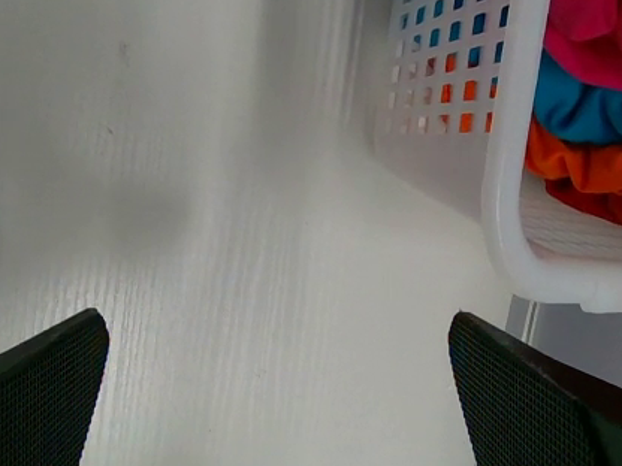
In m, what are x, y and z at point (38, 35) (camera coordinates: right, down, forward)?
(-0.089, -0.064, 0.187)

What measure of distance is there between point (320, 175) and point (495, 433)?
15.7 centimetres

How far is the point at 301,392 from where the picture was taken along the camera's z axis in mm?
272

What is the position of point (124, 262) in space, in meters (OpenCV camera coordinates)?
(-0.070, 0.011, 0.216)

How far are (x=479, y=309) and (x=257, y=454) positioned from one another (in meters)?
0.147

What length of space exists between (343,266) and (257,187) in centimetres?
5.9

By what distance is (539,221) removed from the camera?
0.815ft

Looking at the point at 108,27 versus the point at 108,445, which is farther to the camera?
the point at 108,445

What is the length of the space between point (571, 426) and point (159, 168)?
0.169 meters

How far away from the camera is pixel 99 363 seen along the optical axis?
140 millimetres

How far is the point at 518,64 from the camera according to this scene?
161 mm

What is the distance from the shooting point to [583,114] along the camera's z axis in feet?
0.847

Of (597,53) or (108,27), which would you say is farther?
(597,53)

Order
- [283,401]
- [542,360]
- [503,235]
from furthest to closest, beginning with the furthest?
[283,401], [503,235], [542,360]

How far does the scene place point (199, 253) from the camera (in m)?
0.232

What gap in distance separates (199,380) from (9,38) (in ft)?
0.478

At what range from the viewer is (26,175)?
0.193 meters

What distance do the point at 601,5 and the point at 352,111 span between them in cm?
10.3

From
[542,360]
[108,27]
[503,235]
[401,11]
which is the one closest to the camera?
[542,360]

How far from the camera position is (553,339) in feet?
1.356

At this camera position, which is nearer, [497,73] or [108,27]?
[497,73]

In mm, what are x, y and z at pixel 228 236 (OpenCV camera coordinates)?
(-34, 2, 237)

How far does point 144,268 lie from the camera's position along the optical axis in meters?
0.220
